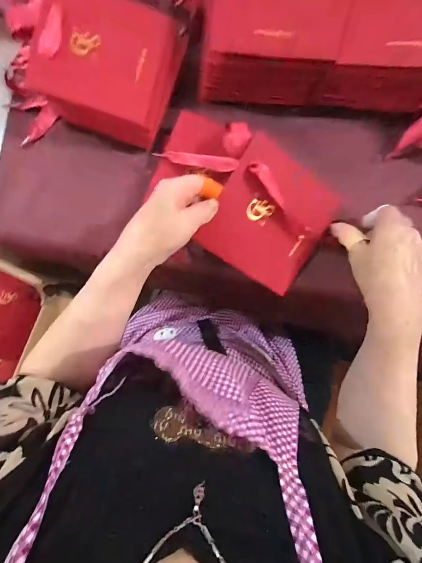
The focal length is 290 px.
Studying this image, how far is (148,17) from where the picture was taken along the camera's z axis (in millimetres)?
346

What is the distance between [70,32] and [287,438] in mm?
491

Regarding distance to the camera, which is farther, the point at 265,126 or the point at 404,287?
the point at 265,126

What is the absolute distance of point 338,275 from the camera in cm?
39.8

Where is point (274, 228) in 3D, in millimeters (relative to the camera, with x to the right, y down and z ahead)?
(77, -65, 347)

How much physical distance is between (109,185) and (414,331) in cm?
42.6

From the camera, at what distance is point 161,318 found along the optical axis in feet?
1.796

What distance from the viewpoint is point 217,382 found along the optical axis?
273 mm

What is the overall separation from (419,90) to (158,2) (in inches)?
14.63

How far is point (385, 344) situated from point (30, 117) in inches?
21.74

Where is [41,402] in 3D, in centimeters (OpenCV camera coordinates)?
(-16.3, 11.6, 27.4)

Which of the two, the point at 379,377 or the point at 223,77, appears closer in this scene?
the point at 379,377

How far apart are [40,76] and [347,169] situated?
40.0 centimetres

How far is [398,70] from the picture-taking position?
0.329m

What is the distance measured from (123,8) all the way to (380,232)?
39.8 centimetres

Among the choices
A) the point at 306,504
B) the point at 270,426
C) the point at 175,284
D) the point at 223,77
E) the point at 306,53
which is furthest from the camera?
the point at 175,284

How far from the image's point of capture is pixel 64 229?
1.395 feet

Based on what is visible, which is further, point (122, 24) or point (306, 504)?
point (122, 24)

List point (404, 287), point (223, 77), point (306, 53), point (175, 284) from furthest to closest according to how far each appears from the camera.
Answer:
point (175, 284), point (223, 77), point (306, 53), point (404, 287)

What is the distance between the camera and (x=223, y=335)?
47.9 centimetres

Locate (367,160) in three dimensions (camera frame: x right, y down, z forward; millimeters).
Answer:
(207, -160, 377)

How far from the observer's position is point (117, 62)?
0.350 meters

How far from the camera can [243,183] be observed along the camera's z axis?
1.047ft
